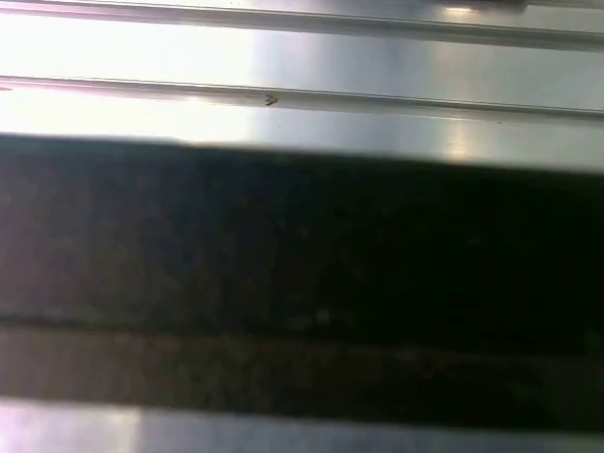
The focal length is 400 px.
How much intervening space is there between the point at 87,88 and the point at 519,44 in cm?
21.6

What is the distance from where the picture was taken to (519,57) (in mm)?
199

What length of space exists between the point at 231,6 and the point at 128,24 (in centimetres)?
5.2

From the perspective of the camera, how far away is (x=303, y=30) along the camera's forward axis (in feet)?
0.66

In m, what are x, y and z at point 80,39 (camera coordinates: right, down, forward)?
(-0.110, -0.093, 0.197)

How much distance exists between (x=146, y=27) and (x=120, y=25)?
0.52 inches

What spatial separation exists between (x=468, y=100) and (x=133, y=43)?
0.551 feet

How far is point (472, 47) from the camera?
20.0cm

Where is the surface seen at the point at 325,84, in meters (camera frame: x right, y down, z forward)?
(0.011, -0.070, 0.198)

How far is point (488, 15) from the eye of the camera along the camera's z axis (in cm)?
20.0

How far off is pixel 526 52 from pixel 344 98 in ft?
0.31

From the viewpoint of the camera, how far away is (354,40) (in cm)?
20.0

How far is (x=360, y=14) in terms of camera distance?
0.658 ft

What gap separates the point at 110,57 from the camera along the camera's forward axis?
197 mm

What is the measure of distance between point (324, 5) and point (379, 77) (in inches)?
1.80

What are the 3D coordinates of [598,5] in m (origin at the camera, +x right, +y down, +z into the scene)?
(0.148, -0.110, 0.200)

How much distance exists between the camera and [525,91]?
0.20 m

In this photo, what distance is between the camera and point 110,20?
199 mm
